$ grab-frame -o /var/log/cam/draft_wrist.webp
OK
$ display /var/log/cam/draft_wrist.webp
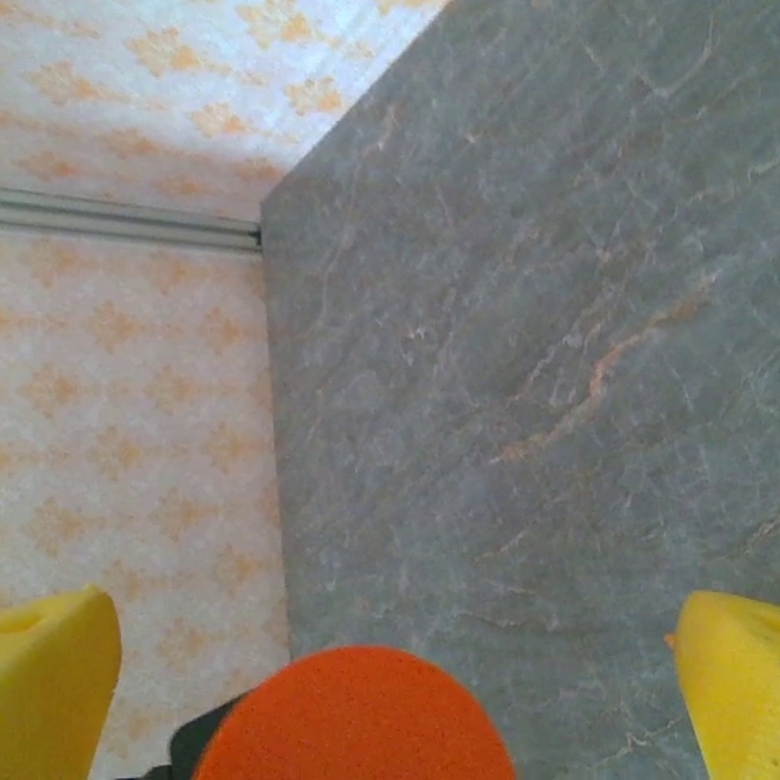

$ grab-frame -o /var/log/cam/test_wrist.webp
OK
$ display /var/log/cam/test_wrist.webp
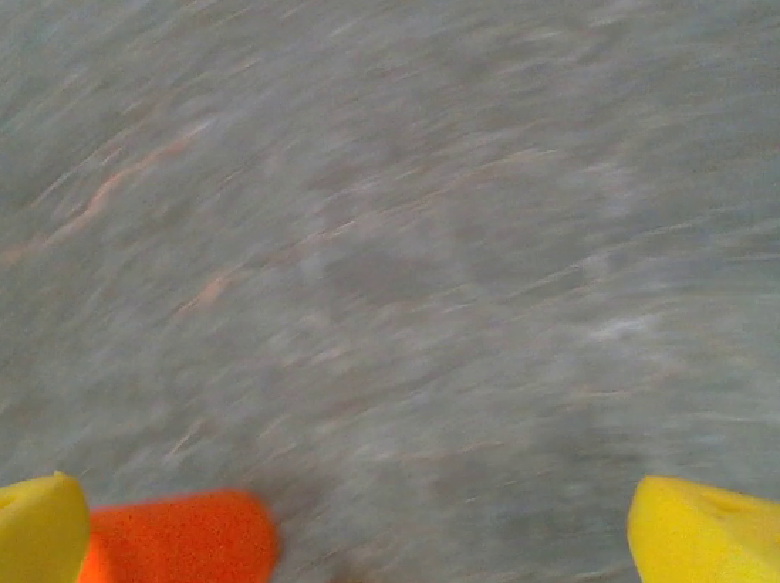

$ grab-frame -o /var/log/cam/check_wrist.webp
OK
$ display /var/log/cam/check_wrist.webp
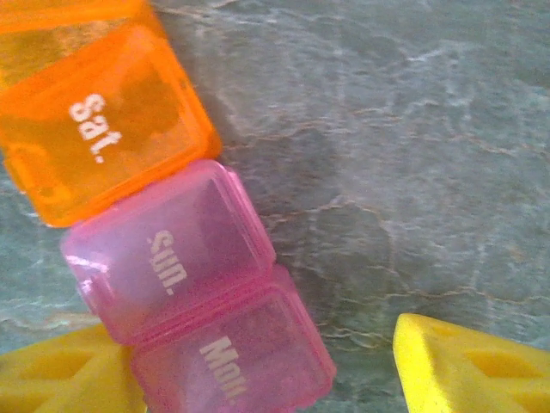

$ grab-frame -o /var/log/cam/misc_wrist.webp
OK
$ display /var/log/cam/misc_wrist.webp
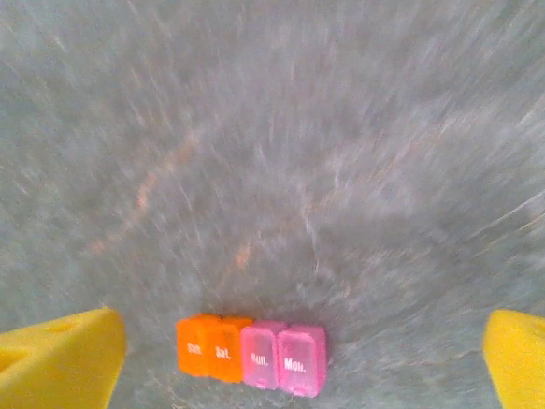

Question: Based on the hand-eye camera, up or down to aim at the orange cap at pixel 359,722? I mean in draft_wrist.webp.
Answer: Down

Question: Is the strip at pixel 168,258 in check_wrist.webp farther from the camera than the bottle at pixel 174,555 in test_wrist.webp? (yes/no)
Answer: No

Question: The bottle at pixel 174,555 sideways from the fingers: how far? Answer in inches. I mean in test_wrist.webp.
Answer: 2.6in left

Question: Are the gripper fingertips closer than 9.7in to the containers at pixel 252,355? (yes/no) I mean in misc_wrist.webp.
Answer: Yes

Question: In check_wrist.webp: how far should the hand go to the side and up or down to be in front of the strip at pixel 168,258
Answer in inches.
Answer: 0.9in left, 1.2in up

